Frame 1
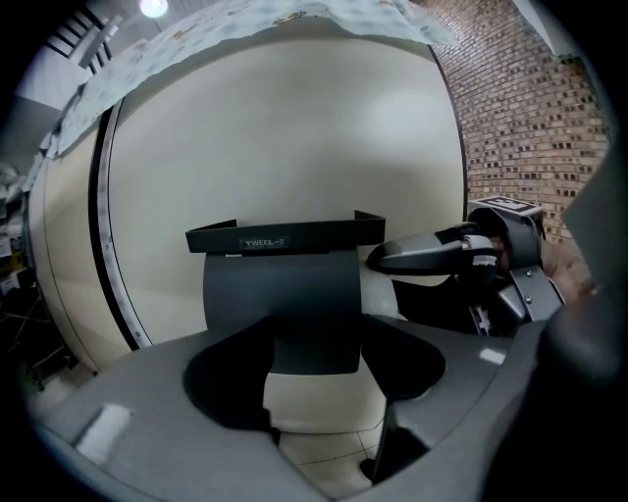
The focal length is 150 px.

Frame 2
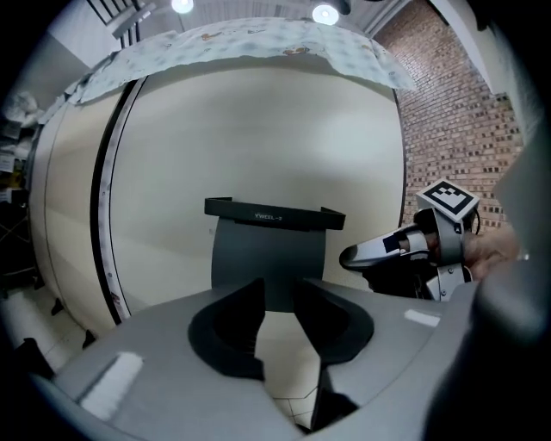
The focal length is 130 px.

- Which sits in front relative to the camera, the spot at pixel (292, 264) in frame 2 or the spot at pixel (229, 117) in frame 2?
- The spot at pixel (292, 264) in frame 2.
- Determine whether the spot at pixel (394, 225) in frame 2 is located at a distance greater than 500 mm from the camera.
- No.
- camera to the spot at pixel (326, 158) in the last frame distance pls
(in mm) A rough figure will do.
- 236 mm.
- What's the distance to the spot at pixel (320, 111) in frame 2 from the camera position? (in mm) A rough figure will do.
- 227 mm.
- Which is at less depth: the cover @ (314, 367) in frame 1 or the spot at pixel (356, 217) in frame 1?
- The cover @ (314, 367) in frame 1.
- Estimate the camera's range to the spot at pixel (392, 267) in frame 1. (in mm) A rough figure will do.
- 116 mm.
